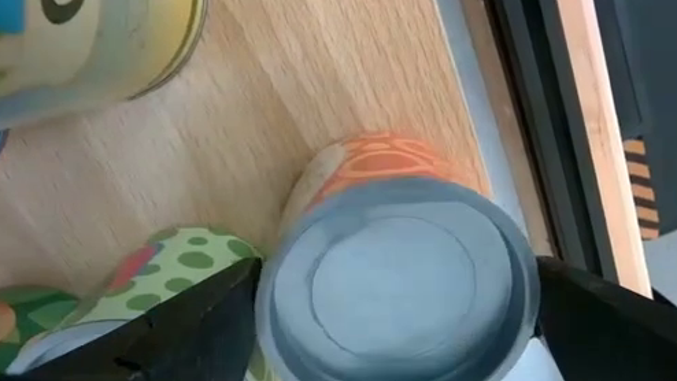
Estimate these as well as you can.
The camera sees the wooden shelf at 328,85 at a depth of 15 centimeters.
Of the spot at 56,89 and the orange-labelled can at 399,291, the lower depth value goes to the spot at 56,89.
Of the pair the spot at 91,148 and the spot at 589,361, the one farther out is the spot at 91,148.
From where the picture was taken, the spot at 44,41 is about 7 centimeters away.
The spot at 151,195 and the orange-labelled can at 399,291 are 10 centimeters apart.
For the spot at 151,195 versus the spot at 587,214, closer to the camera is the spot at 151,195.
